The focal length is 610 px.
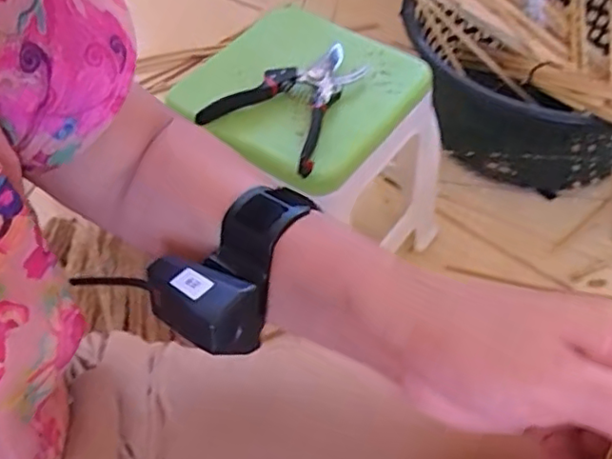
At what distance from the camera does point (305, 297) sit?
285 millimetres

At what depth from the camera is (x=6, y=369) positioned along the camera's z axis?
0.881 feet

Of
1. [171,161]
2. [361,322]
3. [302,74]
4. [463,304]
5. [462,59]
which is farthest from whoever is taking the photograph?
[462,59]

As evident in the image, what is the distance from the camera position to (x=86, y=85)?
0.942 feet

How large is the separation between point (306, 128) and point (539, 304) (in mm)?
474

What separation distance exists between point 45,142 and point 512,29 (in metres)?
0.968

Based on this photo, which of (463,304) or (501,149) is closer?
(463,304)

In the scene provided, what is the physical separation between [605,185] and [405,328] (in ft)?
3.047

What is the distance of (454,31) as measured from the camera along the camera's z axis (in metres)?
1.108

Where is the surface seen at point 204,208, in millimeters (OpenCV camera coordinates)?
(-55, -12, 330)

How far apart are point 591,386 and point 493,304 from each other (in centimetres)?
4.5

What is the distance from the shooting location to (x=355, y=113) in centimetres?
71.6

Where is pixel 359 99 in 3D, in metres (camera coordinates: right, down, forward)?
(0.063, -0.154, 0.724)

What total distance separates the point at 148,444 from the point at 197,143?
20.5cm

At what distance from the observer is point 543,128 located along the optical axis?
0.976 meters

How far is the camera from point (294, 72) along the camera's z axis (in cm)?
70.0

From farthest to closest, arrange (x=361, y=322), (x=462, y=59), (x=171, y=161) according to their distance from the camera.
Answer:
(x=462, y=59), (x=171, y=161), (x=361, y=322)

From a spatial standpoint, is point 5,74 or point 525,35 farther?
point 525,35

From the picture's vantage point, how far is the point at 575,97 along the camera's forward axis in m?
0.893

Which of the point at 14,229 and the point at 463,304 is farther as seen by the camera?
the point at 14,229

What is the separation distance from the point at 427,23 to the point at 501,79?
0.168 meters

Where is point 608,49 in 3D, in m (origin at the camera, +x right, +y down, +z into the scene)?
(0.588, -0.349, 1.185)

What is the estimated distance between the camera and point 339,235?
0.296 m
